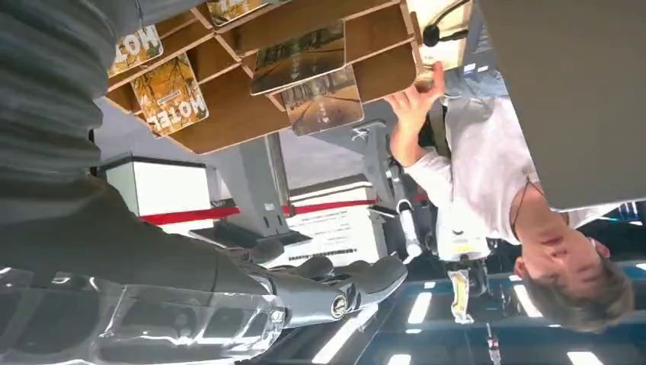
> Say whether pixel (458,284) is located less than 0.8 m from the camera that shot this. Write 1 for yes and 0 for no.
0
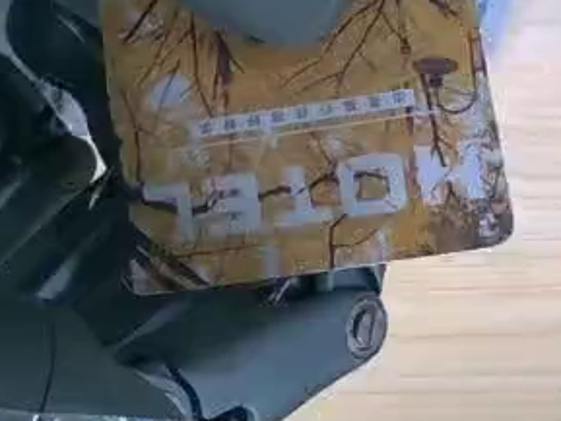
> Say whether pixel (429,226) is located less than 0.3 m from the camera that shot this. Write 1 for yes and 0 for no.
1
